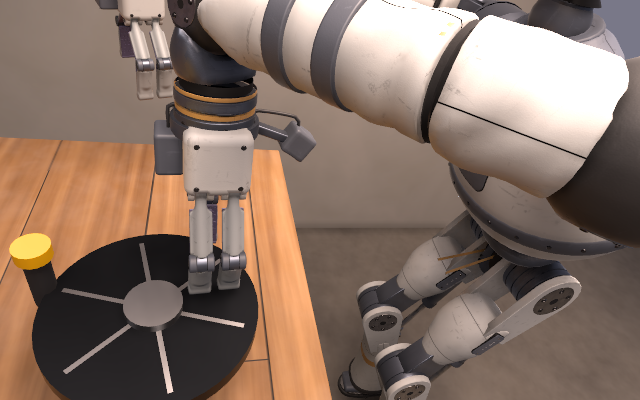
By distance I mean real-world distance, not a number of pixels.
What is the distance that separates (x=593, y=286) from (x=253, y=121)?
1.954 meters

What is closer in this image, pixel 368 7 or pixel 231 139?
pixel 368 7

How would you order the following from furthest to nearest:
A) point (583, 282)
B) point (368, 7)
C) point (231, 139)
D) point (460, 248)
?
point (583, 282) → point (460, 248) → point (231, 139) → point (368, 7)

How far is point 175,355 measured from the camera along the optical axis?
34.9cm

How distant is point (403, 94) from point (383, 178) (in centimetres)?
148.2

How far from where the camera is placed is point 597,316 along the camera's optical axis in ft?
5.579

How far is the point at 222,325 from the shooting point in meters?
0.377

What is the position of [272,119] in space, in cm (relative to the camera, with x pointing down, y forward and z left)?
(-26.0, 141.2, 15.4)

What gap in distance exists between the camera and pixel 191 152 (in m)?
0.318

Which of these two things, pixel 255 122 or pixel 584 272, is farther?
pixel 584 272

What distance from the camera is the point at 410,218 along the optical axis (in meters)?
1.856

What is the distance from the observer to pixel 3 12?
1071 mm

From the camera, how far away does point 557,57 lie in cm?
18.8

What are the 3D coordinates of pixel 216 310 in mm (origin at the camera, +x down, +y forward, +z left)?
(98, 388, 92)

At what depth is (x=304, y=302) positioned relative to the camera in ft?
1.732

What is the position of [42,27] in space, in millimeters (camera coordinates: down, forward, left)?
(-438, 1109, 705)

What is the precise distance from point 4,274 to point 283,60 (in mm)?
431

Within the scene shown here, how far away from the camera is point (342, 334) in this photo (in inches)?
55.92

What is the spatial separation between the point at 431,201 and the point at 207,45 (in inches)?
63.38

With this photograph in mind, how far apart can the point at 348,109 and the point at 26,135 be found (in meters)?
1.364

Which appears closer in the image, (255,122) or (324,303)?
(255,122)

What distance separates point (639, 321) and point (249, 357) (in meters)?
1.864

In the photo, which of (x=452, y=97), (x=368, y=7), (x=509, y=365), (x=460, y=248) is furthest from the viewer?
(x=509, y=365)
